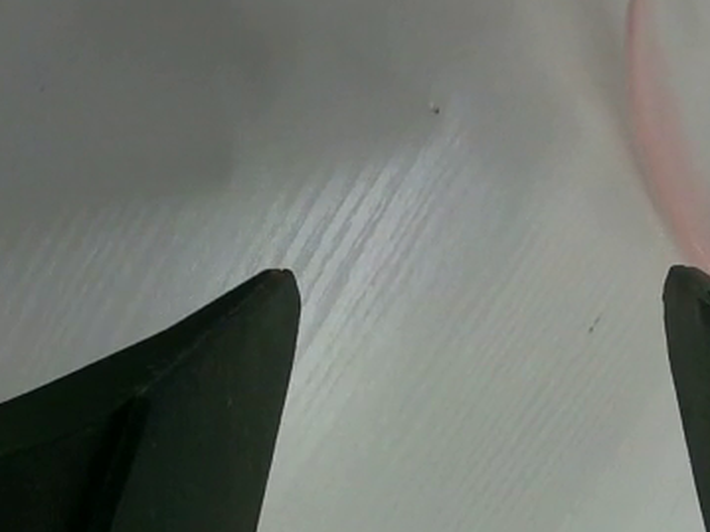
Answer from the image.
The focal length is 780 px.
Estimate the camera's range to the spot at column 491, row 333. (in cm) Tell me briefly.
Answer: About 21 cm.
What's nearer the camera in this picture, the spot at column 139, row 323 or the spot at column 169, row 370? Tell me briefly.
Answer: The spot at column 169, row 370 is nearer.
I'd like the distance from the camera to the spot at column 637, row 175. (in cm) Tell me briefly.
Answer: The camera is 20 cm from the spot at column 637, row 175.
